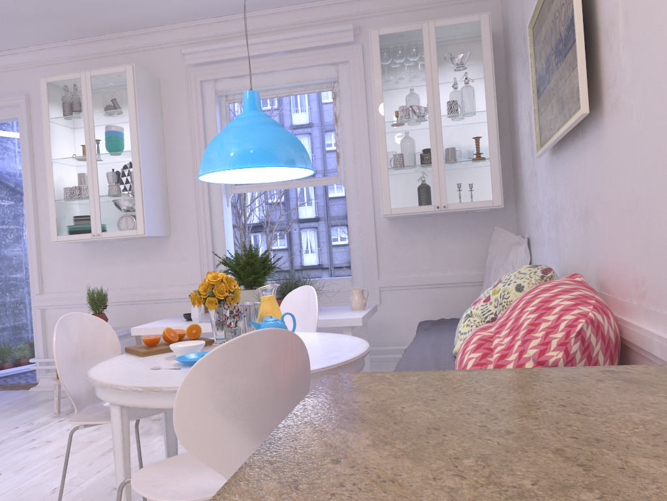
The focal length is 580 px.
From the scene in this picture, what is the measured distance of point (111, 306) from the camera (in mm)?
4881

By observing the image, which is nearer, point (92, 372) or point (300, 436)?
point (300, 436)

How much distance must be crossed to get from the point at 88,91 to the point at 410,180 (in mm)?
2572

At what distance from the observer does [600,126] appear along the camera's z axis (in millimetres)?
1831

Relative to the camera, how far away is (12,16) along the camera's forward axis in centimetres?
431

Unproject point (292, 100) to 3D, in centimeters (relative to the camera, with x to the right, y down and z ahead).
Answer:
(-34, -122, 470)

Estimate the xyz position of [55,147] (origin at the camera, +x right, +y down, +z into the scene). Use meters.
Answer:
(-2.17, -0.80, 4.52)

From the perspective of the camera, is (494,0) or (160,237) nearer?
(494,0)

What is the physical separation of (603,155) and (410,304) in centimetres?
267

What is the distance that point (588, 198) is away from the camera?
6.74ft

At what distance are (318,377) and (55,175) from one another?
136 inches

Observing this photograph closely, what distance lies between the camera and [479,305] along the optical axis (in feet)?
8.02

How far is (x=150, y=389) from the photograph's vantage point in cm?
188

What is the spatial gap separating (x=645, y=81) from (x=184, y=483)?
5.13 ft

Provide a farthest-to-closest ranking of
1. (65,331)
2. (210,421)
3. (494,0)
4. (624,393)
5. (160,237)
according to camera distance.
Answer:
(160,237) → (494,0) → (65,331) → (210,421) → (624,393)

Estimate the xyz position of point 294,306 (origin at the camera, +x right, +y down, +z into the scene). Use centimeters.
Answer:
(-23, 32, 331)

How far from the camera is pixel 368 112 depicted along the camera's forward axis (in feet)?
14.5

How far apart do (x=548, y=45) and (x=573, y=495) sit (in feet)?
7.13

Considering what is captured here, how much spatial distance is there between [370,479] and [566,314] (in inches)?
50.3

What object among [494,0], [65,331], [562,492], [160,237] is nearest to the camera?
[562,492]

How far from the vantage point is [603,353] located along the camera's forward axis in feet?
5.22

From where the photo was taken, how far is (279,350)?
1526mm

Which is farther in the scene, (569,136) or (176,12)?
(176,12)
